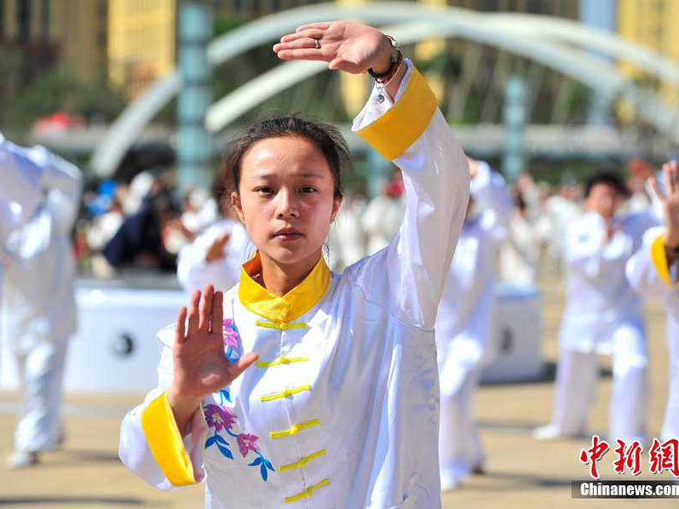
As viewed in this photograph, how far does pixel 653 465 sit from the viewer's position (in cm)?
814

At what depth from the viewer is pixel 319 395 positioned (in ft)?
15.3

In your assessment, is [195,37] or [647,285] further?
[195,37]

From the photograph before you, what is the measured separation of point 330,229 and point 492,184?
22.6ft

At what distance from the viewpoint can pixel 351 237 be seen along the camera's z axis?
3572cm

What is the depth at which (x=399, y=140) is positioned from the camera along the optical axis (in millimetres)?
4546

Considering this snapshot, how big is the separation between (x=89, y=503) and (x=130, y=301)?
19.3 ft

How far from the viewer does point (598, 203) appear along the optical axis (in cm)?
1376

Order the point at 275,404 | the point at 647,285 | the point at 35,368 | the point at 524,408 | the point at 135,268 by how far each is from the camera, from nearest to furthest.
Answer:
the point at 275,404, the point at 647,285, the point at 35,368, the point at 524,408, the point at 135,268

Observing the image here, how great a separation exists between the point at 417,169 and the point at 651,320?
22.2 meters

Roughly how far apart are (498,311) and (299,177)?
44.0 feet

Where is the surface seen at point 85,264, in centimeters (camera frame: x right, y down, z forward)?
(-368, 14, 3170)

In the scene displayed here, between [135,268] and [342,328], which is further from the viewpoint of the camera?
[135,268]

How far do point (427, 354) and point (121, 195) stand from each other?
33.9 m

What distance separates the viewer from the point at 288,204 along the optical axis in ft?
15.2

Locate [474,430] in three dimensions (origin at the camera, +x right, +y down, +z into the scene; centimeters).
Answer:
(75, 98, 1212)

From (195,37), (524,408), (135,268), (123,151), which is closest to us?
(524,408)

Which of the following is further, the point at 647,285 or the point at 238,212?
the point at 647,285

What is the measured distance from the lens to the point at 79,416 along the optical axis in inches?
603

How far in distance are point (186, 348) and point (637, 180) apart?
84.1 feet

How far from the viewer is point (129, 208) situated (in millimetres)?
32577

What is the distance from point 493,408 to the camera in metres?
15.7

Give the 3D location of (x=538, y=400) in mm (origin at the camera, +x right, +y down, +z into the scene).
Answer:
(1500, 1100, 16454)
